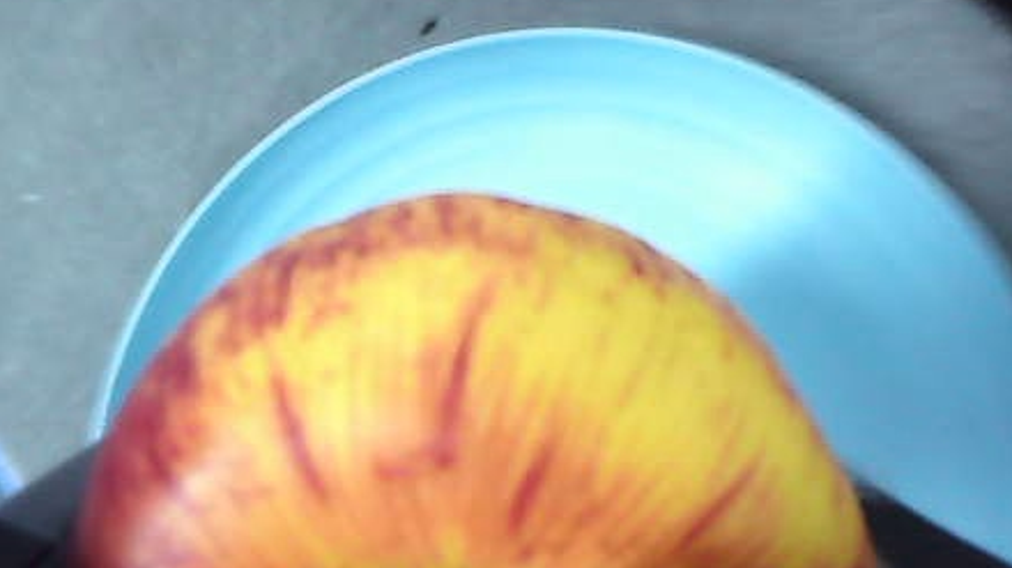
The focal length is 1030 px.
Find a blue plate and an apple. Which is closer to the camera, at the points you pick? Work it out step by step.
Blue plate: pixel (911, 339), depth ≈ 21.5 cm
Apple: pixel (463, 442), depth ≈ 7.5 cm
Depths: 7.5 < 21.5
Closer: apple
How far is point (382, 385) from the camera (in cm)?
7.7
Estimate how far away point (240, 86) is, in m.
0.27
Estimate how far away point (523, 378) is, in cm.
7.7
